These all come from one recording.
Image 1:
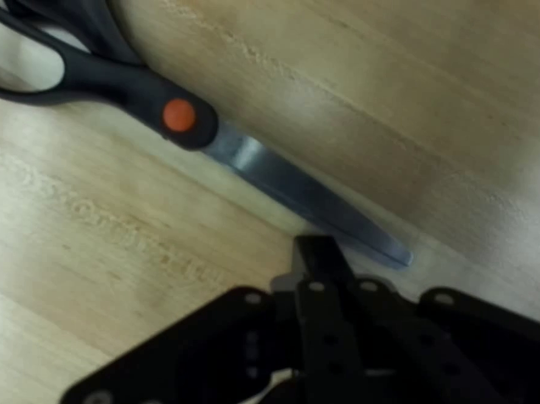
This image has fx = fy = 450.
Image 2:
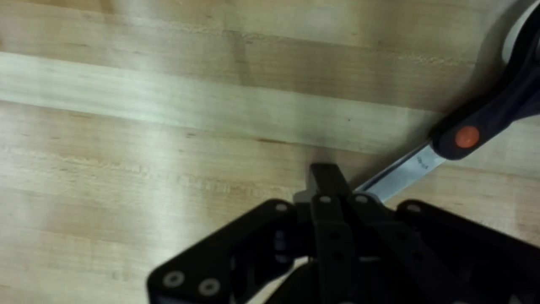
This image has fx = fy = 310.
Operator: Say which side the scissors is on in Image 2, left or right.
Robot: right
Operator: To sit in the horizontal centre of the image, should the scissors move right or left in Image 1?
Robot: right
